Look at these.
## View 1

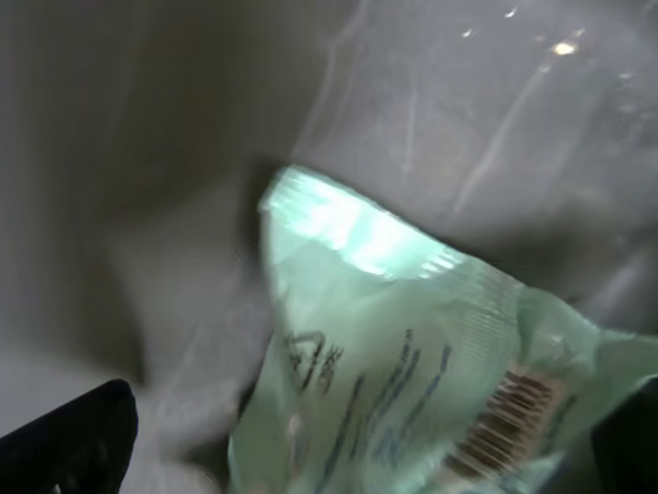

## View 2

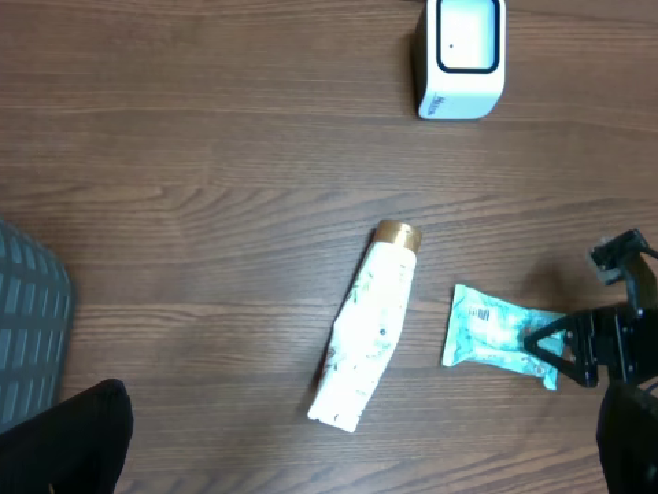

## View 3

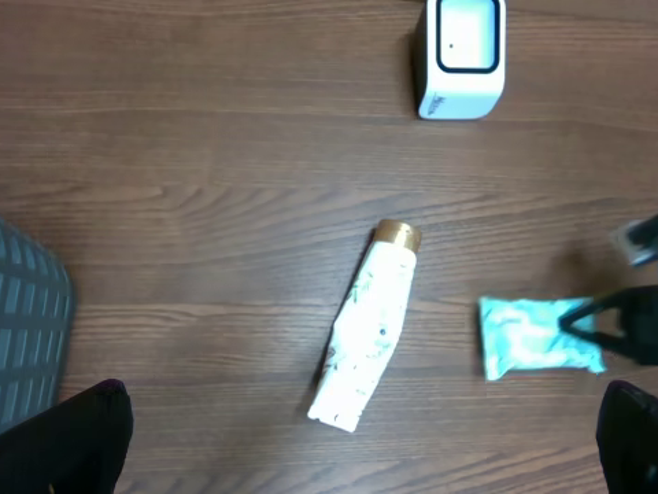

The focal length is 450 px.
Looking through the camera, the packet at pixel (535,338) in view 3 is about 439 mm away.
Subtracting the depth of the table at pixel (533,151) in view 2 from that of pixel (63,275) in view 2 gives -120 mm.
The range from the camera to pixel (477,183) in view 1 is 89 mm.
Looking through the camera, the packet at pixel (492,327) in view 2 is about 470 mm away.
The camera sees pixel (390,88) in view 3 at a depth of 529 mm.
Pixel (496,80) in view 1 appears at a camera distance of 82 mm.
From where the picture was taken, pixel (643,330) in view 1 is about 94 mm away.
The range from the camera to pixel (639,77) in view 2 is 568 mm.
